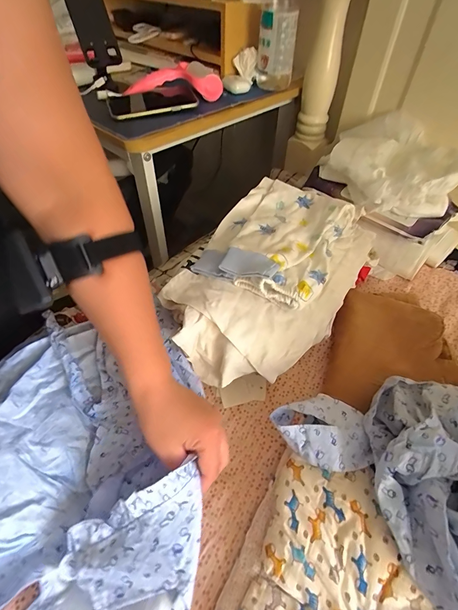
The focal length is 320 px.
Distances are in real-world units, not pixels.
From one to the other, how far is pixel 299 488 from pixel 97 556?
19.5 centimetres

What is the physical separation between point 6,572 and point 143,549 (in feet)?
0.454

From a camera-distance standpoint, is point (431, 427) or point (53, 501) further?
point (53, 501)

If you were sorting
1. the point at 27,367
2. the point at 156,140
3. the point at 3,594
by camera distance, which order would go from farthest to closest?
1. the point at 156,140
2. the point at 27,367
3. the point at 3,594

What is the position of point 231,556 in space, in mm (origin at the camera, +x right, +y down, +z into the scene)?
(2, 256, 322)

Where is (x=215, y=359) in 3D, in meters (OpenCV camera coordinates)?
(-0.017, 0.069, 0.402)

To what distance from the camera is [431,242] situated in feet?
1.927

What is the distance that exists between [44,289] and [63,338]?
139 mm

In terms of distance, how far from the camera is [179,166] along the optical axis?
2.802 feet

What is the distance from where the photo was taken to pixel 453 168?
51.5cm

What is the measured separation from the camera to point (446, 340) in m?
0.478

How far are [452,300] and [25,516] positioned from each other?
0.653m

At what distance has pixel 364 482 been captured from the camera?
1.036ft

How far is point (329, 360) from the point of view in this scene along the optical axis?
1.513 feet

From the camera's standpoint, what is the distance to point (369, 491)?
0.311 meters

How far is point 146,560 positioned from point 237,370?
0.203 metres

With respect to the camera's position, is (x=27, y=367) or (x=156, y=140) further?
(x=156, y=140)

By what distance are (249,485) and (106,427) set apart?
7.04 inches

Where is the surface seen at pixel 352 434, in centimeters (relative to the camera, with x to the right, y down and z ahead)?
(12.9, 13.6, 33.2)

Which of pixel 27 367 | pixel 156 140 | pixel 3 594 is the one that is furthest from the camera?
pixel 156 140

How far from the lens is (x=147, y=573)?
26.8 cm

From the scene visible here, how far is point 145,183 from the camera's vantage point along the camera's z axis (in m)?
0.552

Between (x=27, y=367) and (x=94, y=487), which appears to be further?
(x=27, y=367)
